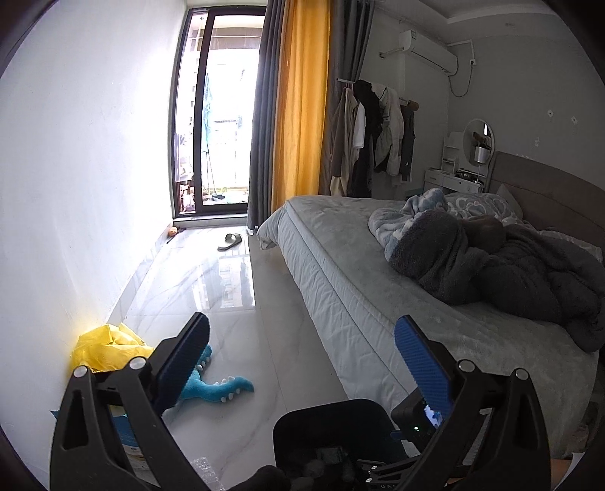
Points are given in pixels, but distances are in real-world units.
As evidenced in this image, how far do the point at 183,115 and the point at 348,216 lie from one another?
185.4 cm

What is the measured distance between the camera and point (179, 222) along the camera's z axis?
192.9 centimetres

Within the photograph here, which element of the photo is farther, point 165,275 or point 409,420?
point 165,275

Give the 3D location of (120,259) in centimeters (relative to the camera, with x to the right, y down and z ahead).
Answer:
(-90.0, 4.4, 90.2)

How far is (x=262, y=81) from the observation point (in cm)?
143.8

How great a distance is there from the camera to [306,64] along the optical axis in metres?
1.478

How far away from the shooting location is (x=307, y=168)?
6.225 feet

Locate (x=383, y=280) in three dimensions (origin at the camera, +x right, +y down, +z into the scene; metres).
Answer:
(0.189, 0.069, 0.508)

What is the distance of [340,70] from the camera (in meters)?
1.562

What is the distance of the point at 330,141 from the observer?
5.804ft

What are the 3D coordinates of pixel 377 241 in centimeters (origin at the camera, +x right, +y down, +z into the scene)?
(24.1, -3.0, 70.8)

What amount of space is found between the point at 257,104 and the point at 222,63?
2.415ft

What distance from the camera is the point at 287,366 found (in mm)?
761

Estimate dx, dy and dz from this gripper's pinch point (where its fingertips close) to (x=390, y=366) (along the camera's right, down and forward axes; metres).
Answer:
(0.159, 0.173, 0.225)

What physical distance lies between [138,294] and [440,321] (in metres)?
1.338

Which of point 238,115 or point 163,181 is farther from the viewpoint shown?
point 238,115

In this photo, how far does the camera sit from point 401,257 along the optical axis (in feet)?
1.611

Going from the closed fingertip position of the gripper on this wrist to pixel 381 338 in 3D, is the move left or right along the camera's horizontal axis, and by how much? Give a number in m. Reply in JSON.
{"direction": "right", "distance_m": 0.152}

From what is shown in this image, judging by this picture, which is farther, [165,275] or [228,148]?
[228,148]

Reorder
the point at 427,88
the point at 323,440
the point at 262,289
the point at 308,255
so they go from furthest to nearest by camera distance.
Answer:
the point at 427,88
the point at 262,289
the point at 308,255
the point at 323,440

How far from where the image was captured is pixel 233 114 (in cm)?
182.8

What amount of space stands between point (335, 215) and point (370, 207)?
29.4cm

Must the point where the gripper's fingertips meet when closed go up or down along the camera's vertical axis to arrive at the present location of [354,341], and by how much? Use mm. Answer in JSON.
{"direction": "down", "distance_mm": 160}

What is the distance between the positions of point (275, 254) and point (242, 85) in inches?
63.36

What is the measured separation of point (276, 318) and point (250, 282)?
0.319 metres

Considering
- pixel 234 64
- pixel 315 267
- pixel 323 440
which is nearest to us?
pixel 323 440

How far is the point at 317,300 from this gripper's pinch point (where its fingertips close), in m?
0.550
